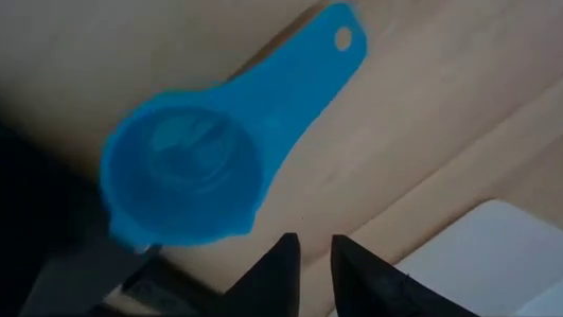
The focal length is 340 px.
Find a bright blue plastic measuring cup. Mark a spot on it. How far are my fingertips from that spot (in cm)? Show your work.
Where the fingertips would meet: pixel (320, 253), depth: about 11.0 cm
Bright blue plastic measuring cup: pixel (195, 153), depth: about 17.9 cm
Forward = object depth - fingertip depth = 17.9 - 11.0 = 6.9 cm
Right of the fingertips: about -5.9 cm
Down from the fingertips: about -4.0 cm
Straight-line distance = sqrt(forward^2 + right^2 + down^2) = sqrt(6.9^2 + (-5.9)^2 + (-4.0)^2) = 9.9 cm
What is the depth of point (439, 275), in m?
0.236
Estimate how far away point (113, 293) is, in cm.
21.7
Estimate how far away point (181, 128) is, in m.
0.171
